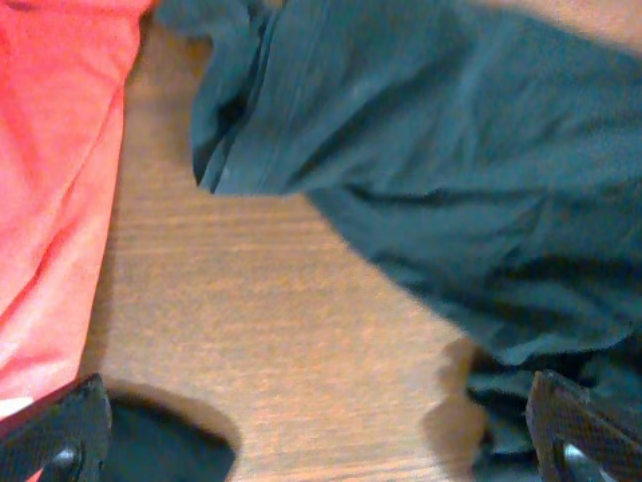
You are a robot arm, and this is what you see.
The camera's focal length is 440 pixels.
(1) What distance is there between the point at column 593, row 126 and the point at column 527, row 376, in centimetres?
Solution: approximately 16.2 centimetres
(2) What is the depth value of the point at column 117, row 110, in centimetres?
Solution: approximately 26.5 centimetres
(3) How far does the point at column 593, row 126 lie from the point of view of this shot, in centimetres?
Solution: approximately 27.1 centimetres
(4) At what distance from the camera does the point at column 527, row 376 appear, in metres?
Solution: approximately 0.266 metres
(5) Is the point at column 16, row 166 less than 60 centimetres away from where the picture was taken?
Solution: yes
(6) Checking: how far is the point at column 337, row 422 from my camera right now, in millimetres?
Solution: approximately 274 millimetres
